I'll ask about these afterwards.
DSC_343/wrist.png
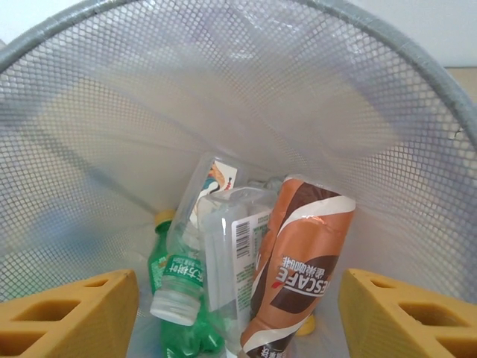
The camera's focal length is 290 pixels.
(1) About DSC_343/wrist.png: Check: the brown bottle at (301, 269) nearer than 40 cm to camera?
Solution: Yes
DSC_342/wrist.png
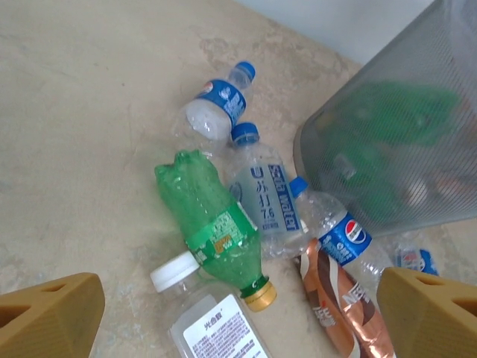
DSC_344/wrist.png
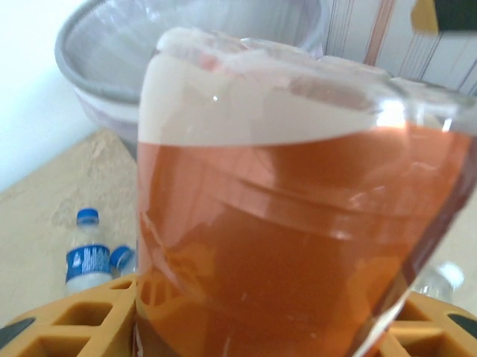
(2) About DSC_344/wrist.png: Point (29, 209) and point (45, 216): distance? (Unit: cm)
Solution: Best guess: 3.8 cm.
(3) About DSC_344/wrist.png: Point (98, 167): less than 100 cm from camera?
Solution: Yes
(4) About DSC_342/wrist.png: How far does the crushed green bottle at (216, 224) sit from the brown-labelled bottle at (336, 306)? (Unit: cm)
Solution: 15.6 cm
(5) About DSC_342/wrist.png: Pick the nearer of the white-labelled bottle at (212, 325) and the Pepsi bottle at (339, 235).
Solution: The white-labelled bottle is closest.
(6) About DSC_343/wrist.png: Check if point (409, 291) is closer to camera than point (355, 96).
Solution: Yes
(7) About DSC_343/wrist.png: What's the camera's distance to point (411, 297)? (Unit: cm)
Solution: Maybe 7.2 cm.
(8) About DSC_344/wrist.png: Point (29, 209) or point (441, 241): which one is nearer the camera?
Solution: Point (441, 241) is closer to the camera.
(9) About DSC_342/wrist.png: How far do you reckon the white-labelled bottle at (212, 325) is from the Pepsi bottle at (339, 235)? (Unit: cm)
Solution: roughly 17.8 cm
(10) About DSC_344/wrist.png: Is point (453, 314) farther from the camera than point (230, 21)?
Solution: No
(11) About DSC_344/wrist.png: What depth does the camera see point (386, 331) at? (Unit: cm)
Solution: I'd say 5.6 cm.
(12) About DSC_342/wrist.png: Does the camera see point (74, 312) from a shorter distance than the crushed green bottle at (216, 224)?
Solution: Yes
